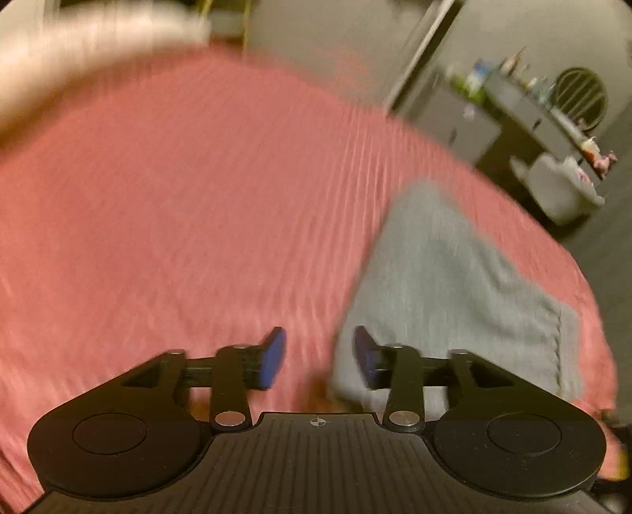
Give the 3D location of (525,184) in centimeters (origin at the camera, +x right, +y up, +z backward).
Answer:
(111.5, 41.1, -126.1)

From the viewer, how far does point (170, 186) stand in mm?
278

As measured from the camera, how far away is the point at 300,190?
0.340 metres

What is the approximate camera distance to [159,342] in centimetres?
19.4

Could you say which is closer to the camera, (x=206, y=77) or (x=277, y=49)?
(x=206, y=77)

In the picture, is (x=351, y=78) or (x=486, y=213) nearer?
(x=486, y=213)

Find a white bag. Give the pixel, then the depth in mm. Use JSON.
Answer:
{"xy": [561, 190], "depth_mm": 1083}

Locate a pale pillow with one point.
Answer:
(79, 51)

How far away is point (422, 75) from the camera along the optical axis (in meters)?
1.305

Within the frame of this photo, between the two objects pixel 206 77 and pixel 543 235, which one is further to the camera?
pixel 543 235

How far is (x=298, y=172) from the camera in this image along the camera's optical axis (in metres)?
0.357

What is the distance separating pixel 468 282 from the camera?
28.9 cm

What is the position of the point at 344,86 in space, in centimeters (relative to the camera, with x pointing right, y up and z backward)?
(18.3, 114.9, -170.9)

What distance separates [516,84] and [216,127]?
4.980 feet

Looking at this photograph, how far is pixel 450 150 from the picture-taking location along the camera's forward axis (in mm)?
1397

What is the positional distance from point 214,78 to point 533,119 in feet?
4.976

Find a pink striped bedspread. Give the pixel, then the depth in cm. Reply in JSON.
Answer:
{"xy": [178, 206], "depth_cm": 26.9}

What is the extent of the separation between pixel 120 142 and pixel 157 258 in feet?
0.606

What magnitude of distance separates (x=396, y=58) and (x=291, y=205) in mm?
1755

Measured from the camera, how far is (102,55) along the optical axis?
0.280m
